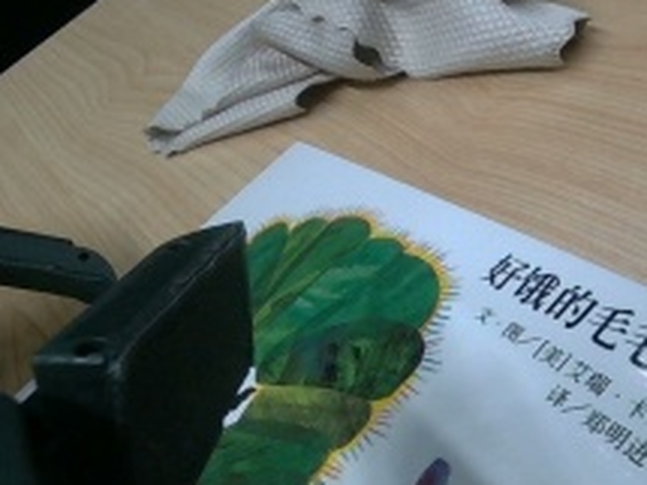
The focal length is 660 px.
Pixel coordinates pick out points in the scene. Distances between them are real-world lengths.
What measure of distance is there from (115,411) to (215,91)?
262mm

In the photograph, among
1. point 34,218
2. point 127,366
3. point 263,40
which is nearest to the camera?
point 127,366

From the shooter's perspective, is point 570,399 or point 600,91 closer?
point 570,399

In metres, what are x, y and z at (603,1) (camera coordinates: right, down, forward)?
(0.102, -0.089, 0.225)

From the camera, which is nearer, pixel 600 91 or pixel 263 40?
pixel 600 91

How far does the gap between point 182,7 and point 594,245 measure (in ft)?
1.19

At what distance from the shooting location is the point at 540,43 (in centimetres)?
20.8

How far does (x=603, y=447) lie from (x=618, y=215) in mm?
100

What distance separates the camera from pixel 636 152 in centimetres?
17.4

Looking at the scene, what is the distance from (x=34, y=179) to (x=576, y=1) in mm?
290

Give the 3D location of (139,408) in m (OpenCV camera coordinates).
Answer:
(-0.018, 0.016, 0.069)

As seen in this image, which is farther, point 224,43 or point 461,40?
point 224,43

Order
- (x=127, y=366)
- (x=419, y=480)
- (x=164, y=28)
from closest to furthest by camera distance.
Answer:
(x=127, y=366), (x=419, y=480), (x=164, y=28)

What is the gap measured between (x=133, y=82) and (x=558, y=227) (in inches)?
11.81

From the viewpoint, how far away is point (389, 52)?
25.3 cm

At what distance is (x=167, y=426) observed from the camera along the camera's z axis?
7.4 centimetres

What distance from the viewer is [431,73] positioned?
244 millimetres

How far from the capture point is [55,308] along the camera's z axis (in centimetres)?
27.8

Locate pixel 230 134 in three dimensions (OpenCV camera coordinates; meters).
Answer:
(-0.040, -0.048, 0.300)

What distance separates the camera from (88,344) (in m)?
0.07

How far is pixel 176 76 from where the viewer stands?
374mm

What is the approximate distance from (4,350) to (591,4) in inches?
10.22

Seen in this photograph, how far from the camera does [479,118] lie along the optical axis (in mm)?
219
